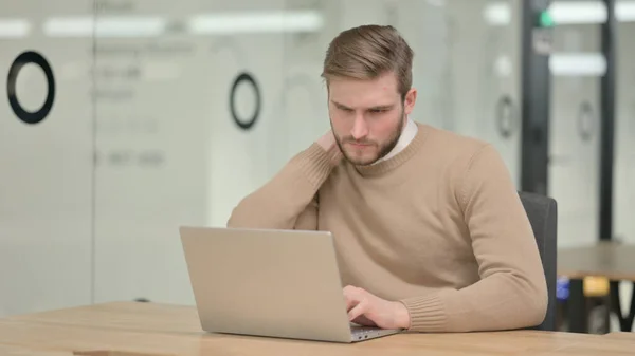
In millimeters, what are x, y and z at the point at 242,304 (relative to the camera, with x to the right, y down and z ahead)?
(-141, 240, 3388)

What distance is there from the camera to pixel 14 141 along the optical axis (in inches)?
201

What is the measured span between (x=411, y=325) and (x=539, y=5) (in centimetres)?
761

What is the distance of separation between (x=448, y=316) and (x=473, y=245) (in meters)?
0.28

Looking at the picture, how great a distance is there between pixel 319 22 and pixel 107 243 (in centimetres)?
188

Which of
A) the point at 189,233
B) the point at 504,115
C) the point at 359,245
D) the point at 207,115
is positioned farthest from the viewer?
the point at 504,115

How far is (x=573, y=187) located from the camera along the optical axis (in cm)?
1186

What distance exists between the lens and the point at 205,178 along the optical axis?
6130 mm

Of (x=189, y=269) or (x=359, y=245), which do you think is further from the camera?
(x=359, y=245)

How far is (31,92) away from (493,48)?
5425 mm

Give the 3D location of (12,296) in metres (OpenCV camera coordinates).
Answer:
(-0.87, 0.34, 5.11)

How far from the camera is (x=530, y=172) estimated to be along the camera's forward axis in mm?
10938

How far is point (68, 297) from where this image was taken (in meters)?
5.38

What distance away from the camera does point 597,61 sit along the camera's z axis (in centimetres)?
1237

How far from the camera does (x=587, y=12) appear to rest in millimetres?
12191

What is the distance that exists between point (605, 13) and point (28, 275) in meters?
7.97

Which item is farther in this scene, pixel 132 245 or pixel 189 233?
pixel 132 245

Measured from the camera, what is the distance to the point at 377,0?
8.06m

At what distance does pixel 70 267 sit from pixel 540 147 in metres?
6.09

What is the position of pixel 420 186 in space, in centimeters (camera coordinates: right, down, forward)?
(23, 2, 398)

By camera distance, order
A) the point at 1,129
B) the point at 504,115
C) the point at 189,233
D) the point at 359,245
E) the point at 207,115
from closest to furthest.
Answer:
the point at 189,233
the point at 359,245
the point at 1,129
the point at 207,115
the point at 504,115

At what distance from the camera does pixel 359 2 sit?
25.4 ft

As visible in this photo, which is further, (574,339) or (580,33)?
(580,33)
